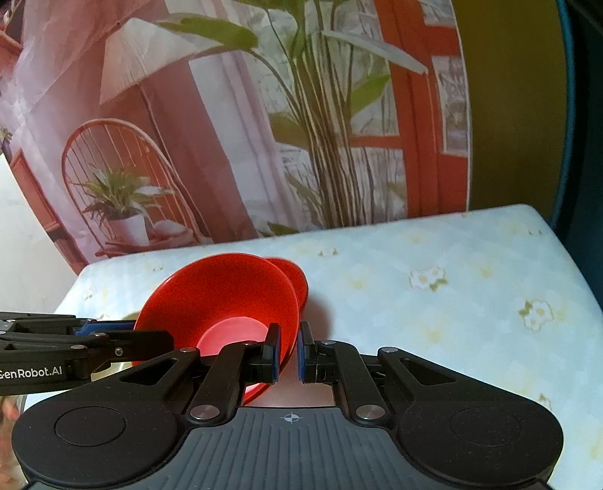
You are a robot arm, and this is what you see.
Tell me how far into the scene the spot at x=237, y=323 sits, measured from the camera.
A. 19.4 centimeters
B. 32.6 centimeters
A. 19.4 centimeters

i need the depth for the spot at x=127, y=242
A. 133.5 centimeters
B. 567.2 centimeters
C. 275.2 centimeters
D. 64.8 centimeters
D. 64.8 centimeters

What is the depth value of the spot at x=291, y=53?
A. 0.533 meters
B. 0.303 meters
B. 0.303 meters

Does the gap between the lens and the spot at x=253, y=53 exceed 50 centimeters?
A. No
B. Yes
A. No

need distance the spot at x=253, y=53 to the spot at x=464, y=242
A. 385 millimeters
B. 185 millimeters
A. 385 millimeters

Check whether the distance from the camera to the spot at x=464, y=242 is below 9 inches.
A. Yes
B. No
B. No

